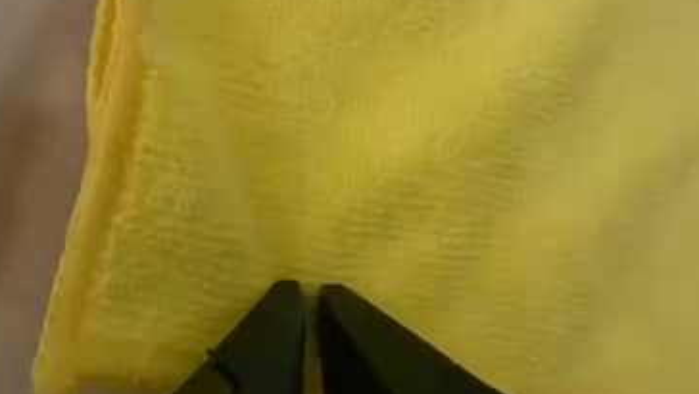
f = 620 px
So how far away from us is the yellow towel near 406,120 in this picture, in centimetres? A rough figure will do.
Looks like 11 centimetres.
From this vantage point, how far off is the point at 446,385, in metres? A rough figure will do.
0.07 metres, roughly.
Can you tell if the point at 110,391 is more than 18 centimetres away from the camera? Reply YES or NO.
NO.
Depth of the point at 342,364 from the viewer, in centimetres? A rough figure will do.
It's 8 centimetres away.
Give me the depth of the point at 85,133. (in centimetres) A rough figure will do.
The point at 85,133 sits about 9 centimetres away.
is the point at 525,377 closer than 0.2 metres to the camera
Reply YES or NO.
YES.
